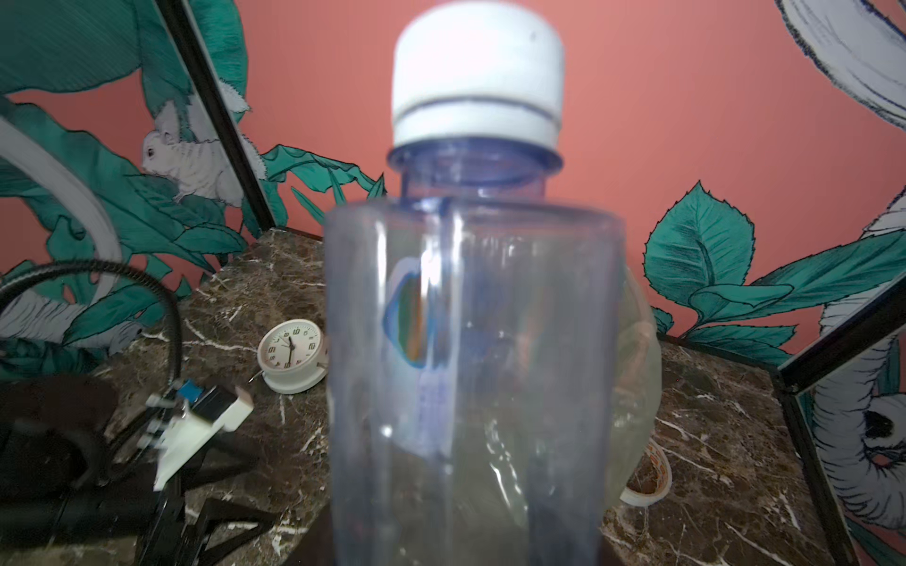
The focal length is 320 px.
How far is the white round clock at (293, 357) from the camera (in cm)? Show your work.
Physical span ~ 11.9 cm
Edges: (281, 323), (305, 389)
Span in pixels = sqrt((305 - 281)**2 + (389 - 323)**2) = 70 px
Distance = focal length * physical span / span in pixels = 320 * 11.9 / 70 = 54.4 cm
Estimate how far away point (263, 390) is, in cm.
52.6
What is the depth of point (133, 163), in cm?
58.7
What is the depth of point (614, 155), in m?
0.48
